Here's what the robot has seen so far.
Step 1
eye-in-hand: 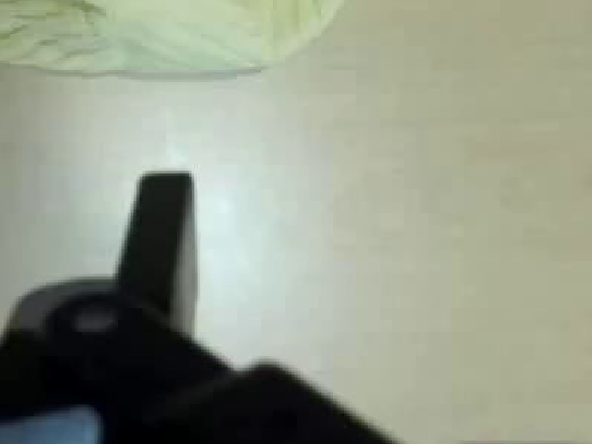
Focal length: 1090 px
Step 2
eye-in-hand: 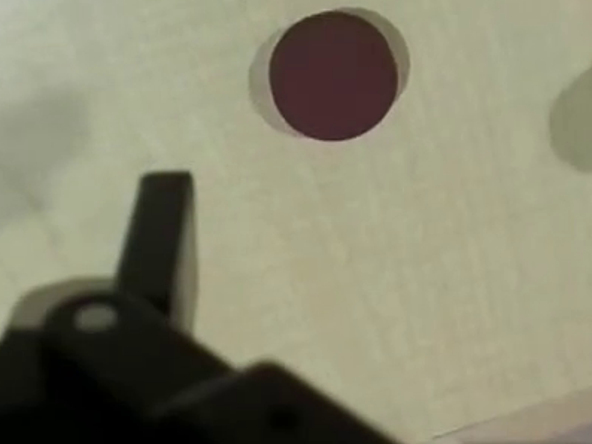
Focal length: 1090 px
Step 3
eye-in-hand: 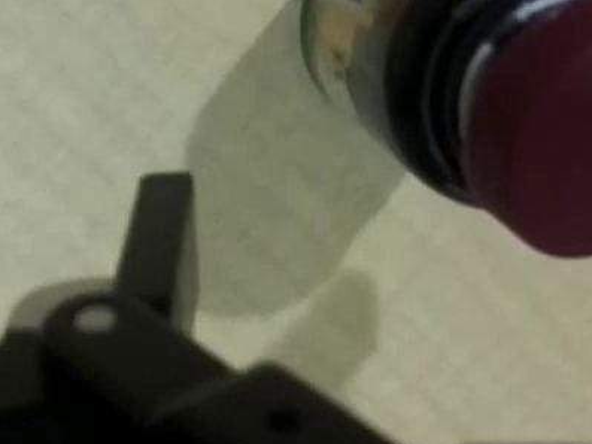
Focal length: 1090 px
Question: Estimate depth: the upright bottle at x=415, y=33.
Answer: The camera is 17.6 centimeters from the upright bottle at x=415, y=33.

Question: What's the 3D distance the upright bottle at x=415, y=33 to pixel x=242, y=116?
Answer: Somewhere around 7.3 centimeters.

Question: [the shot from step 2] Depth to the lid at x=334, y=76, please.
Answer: Around 34.4 centimeters.

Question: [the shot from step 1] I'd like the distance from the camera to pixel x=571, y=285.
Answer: Approximately 58.4 centimeters.

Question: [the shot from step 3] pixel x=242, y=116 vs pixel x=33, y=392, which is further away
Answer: It would be pixel x=242, y=116.

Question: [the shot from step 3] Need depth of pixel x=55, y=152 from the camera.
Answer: Maybe 23.5 centimeters.

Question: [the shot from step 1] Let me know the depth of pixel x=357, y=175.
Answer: 51.5 centimeters.

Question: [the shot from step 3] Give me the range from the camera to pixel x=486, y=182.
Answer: Pixel x=486, y=182 sits about 16.1 centimeters away.

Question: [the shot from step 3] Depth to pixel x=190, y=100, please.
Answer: I'd estimate 23.8 centimeters.

